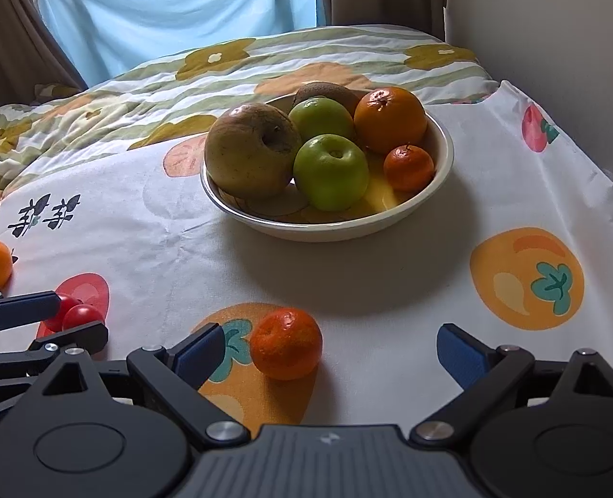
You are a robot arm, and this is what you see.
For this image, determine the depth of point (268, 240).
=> 256 mm.
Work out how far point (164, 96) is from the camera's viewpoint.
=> 957 mm.
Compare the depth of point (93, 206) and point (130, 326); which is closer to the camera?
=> Point (130, 326).
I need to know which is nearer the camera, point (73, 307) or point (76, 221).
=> Point (73, 307).
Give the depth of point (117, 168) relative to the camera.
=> 362 mm.
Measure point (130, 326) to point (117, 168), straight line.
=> 223 mm.
